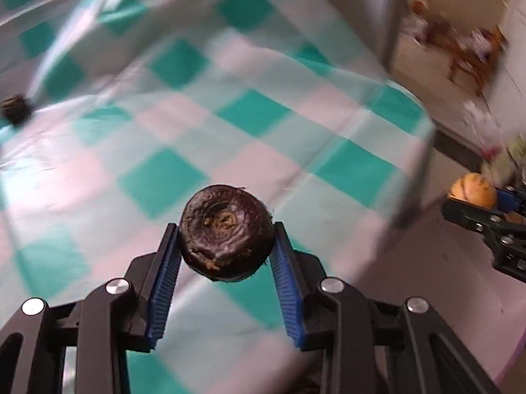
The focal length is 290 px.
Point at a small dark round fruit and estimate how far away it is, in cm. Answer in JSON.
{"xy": [16, 110], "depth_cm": 29.5}
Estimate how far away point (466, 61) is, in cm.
156.7
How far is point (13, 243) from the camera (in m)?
0.19
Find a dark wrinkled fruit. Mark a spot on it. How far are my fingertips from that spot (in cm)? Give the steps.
Where the fingertips would meet: at (226, 236), depth: about 13.1 cm
Dark wrinkled fruit: at (226, 225), depth: about 11.1 cm
Ahead = object depth - fingertip depth = 11.1 - 13.1 = -2.0 cm
Right of the fingertips: about 0.0 cm
Down from the fingertips: about -1.0 cm
Straight-line distance = sqrt(ahead^2 + right^2 + down^2) = sqrt((-2.0)^2 + 0.0^2 + (-1.0)^2) = 2.2 cm
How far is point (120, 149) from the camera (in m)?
0.26
